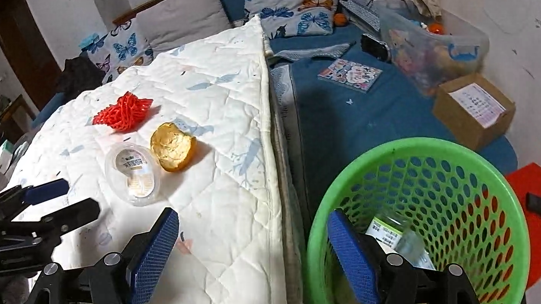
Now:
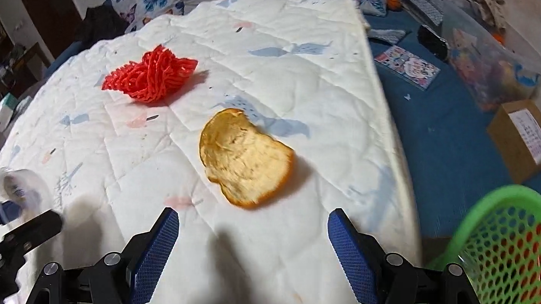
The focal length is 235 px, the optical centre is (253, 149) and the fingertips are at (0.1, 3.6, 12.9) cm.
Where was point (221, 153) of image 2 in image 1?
[163, 149]
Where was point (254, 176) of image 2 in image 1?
[180, 158]
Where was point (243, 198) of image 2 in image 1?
[171, 166]
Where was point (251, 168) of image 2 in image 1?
[179, 154]
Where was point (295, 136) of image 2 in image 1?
[206, 134]
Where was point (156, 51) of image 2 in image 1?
[125, 95]
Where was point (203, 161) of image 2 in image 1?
[153, 154]
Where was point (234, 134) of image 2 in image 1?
[171, 137]
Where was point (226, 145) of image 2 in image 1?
[166, 144]
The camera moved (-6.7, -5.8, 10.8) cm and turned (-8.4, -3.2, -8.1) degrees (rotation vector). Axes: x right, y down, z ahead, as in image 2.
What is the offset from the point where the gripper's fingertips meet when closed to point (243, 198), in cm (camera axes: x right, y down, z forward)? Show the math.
In image 1: (171, 166)
Lens distortion: small
With the camera's turn undone = (171, 166) rotated by (8.4, 3.2, 8.1) degrees = (186, 121)
Parallax in y = 121 - 198 = -77 px
Pixels from centre = 121 - 149 = -28 px
Depth = (focal length · move down - pixels from centre · move ahead) / parallax = (235 · (-5.8) - (-28) · 10.8) / (-77) = (-1363 - (-302.4)) / (-77) = -1060.6 / (-77) = 13.8 cm
Right of the camera = (x - centre x) · depth / focal length = (243 - 253) · 13.8 / 235 = -0.6 cm
Down from the camera = (y - centre y) · depth / focal length = (198 - 149) · 13.8 / 235 = 2.9 cm
Offset = (right, down, depth) - fingertips = (-0.6, 2.9, 13.8) - (0.1, 3.6, 12.9) = (-0.7, -0.7, 0.9) cm
Is that point where the fingertips would close? maybe
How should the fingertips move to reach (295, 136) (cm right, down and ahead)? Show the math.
In image 1: (206, 134)
Lens distortion: small
With the camera's turn undone = (206, 134) rotated by (8.4, 3.2, 8.1) degrees = (224, 94)
Parallax in x = 224 - 295 = -71 px
Pixels from centre = 224 - 253 = -29 px
Depth = (focal length · move right - pixels from centre · move ahead) / parallax = (235 · (-6.7) - (-29) · 10.8) / (-71) = (-1574.5 - (-313.2)) / (-71) = -1261.3 / (-71) = 17.8 cm
Right of the camera = (x - centre x) · depth / focal length = (295 - 253) · 17.8 / 235 = 3.2 cm
Down from the camera = (y - centre y) · depth / focal length = (136 - 149) · 17.8 / 235 = -1.0 cm
Offset = (right, down, depth) - fingertips = (3.2, -1.0, 17.8) - (0.1, 3.6, 12.9) = (3.1, -4.6, 4.9) cm
Is that point where the fingertips would close? no
